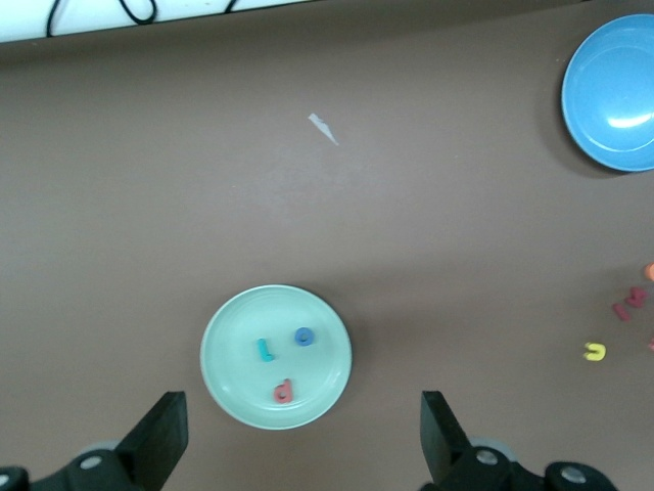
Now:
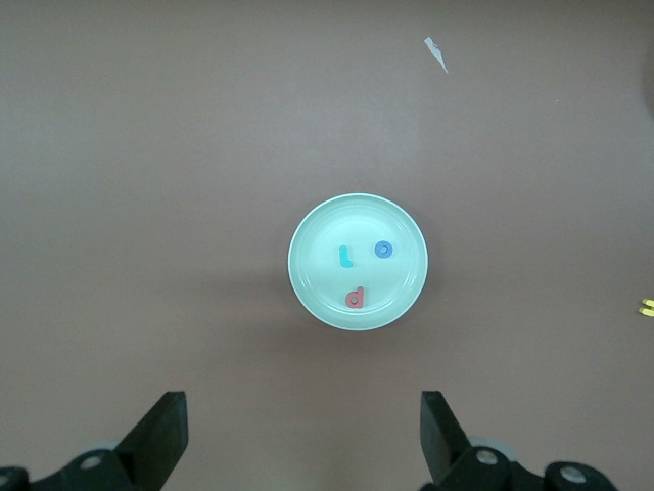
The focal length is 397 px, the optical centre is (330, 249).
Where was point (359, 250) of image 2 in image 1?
[278, 341]
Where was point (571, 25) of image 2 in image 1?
[454, 80]
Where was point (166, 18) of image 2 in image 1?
[38, 135]
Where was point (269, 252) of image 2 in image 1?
[185, 357]
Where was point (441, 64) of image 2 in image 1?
[331, 138]
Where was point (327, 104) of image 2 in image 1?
[220, 196]
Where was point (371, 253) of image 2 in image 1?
[292, 342]
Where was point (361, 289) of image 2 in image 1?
[288, 382]
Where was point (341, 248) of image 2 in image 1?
[259, 342]
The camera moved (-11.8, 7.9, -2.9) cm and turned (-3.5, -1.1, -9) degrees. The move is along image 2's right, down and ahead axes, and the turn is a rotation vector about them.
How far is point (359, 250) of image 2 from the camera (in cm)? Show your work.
In image 1: (278, 341)
Lens distortion: small
Corrected for the turn = (278, 341) rotated by (3.5, 1.1, 9) degrees = (275, 307)
Disparity in x = 275 − 359 = -84 px
Pixels from centre = 275 − 330 = -55 px
Depth = (focal length × move right − pixels from centre × move ahead) / disparity = (397 × (-11.8) − (-55) × (-2.9)) / (-84) = (-4684.6 − 159.5) / (-84) = -4844.1 / (-84) = 57.7 cm
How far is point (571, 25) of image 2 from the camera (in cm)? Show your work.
In image 1: (454, 80)
Lens distortion: small
Corrected for the turn = (454, 80) rotated by (3.5, 1.1, 9) degrees = (494, 72)
Disparity in x = 494 − 571 = -77 px
Pixels from centre = 494 − 330 = 164 px
Depth = (focal length × move right − pixels from centre × move ahead) / disparity = (397 × (-11.8) − 164 × (-2.9)) / (-77) = (-4684.6 − (-475.6)) / (-77) = -4209 / (-77) = 54.7 cm
